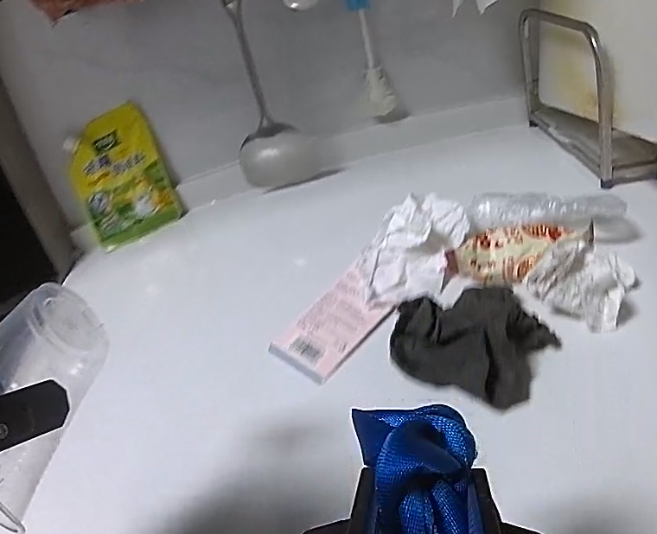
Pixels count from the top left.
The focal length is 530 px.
Give me the range from the camera to the knotted blue woven ribbon @ (425, 492). Roughly is fine. roughly 4 in
What's the range from the camera to the point at (162, 177)? Roughly is fine. roughly 27 in
Is the distance from the camera to the point at (507, 139) greater than the distance to the point at (400, 424)? Reply YES or NO. YES
Estimate the distance from the camera to the point at (152, 358). Roughly is fine. roughly 18 in
At what distance from the camera does the point at (394, 442) appear? Roughly is fine. roughly 5 in
i need the depth for the point at (155, 444)
Roughly is fine. roughly 14 in
